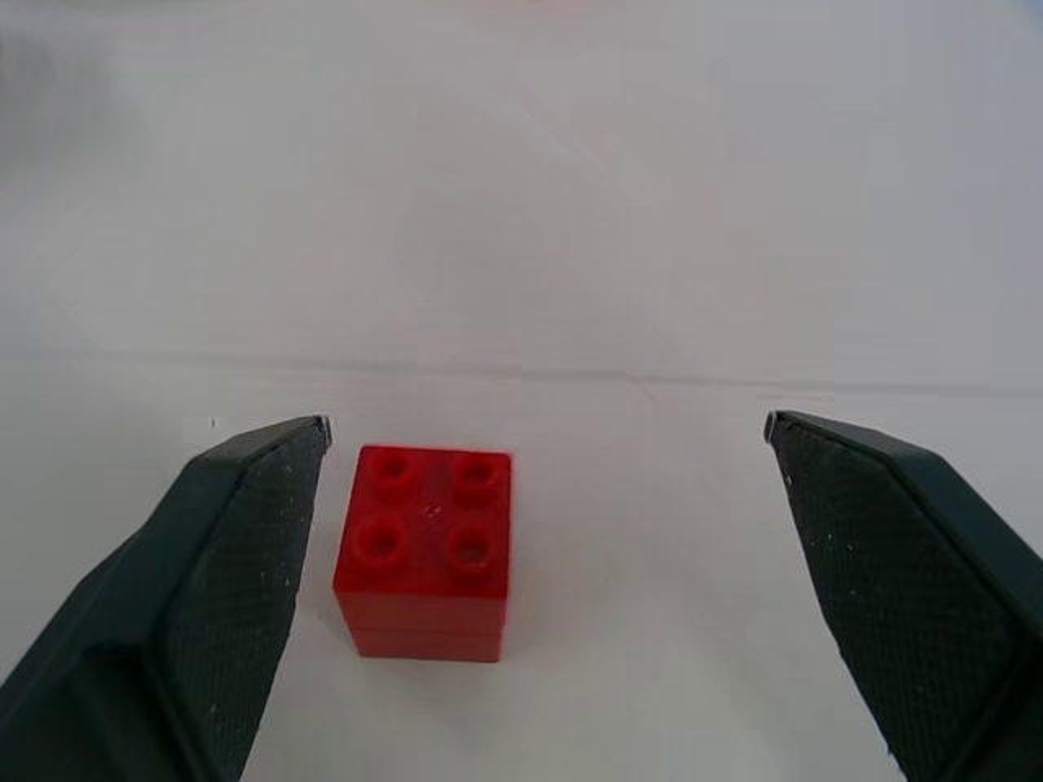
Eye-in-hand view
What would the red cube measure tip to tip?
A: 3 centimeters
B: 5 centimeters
B

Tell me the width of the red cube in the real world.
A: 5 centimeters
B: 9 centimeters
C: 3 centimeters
C

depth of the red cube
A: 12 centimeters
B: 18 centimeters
A

